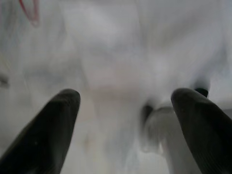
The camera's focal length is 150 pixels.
What's the camera's distance to the spot at (113,162)? Answer: 659 mm.
Tell which is farther away: the spot at (152,80) or the spot at (213,110). Answer: The spot at (152,80).
What's the distance from my viewpoint to the spot at (160,18)? Answer: 561 mm.
What distance is the spot at (118,136) from the camera at? Answer: 634 mm.
Tell me how far into the scene the spot at (128,10) sits, measured from the camera. Answer: 552 mm.
How far is it from the spot at (160,18) over to the spot at (128,10)? Answer: 125 mm.
